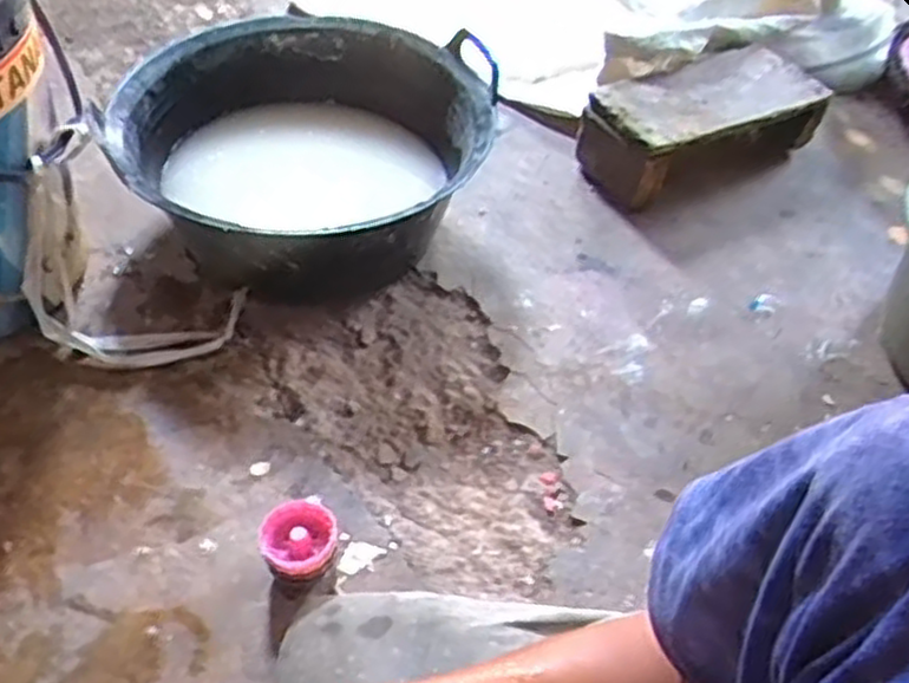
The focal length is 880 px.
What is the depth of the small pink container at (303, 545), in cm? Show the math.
Opposite edges: (300, 498), (300, 582)
True size: about 7.3 cm
Size in pixels = 582 - 498 = 84 px
Distance from the camera = focal length * true size / size in pixels = 880 * 7.3 / 84 = 76.5 cm
